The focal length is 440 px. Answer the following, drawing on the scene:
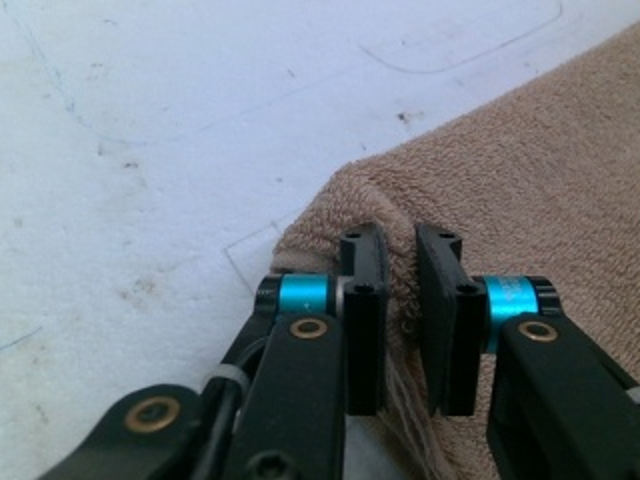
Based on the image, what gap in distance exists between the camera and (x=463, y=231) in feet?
0.465

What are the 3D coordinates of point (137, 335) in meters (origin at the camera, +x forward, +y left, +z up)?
(0.134, 0.054, -0.028)

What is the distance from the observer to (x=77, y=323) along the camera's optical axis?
0.136m

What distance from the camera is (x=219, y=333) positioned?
0.135 meters

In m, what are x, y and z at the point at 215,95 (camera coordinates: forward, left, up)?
(0.195, 0.046, 0.064)

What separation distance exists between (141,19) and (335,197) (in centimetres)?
16.9

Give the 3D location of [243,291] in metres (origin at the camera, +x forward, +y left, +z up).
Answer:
(0.143, 0.024, -0.017)

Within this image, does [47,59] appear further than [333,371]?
Yes

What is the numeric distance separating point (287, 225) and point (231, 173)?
0.033 meters

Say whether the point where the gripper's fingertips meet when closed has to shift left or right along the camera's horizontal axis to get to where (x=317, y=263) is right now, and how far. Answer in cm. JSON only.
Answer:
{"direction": "left", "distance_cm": 1.9}

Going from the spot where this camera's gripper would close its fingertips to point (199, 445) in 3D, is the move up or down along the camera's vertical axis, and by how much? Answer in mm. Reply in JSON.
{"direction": "down", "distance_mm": 19}

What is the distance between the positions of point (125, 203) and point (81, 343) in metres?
0.052

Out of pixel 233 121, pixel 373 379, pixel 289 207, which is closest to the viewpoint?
pixel 373 379

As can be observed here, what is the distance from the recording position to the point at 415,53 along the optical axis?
220mm

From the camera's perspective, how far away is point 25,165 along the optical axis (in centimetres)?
16.9

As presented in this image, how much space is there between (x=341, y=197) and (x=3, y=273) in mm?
110

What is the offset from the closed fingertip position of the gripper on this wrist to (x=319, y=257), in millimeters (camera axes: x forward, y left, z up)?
(12, 19, 3)

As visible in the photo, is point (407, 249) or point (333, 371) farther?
point (407, 249)

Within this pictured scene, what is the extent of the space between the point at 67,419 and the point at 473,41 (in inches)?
9.56

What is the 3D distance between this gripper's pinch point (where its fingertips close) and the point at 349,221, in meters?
0.018

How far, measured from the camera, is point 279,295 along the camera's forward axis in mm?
84

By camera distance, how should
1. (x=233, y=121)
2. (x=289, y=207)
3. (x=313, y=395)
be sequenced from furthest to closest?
(x=233, y=121) > (x=289, y=207) > (x=313, y=395)

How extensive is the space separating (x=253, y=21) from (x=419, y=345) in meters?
0.199

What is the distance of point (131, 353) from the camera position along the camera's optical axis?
0.429ft

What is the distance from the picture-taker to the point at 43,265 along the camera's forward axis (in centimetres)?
14.6

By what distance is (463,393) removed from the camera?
0.260 ft
